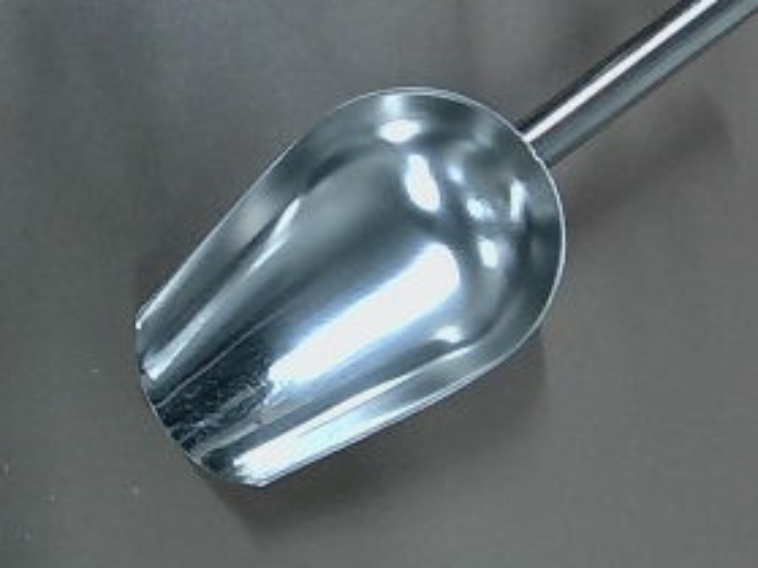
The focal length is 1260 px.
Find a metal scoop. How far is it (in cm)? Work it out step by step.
Location: (381, 267)
Edges: (375, 94), (547, 301)
Size in pixels = √((547 − 375)² + (301 − 94)²) = 269 px
True size ≈ 8.7 cm
Depth = focal length × true size ÷ size in pixels = 1260 × 8.7 ÷ 269 = 40.8 cm
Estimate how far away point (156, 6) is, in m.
0.457
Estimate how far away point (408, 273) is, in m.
0.419
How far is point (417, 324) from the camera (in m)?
0.417
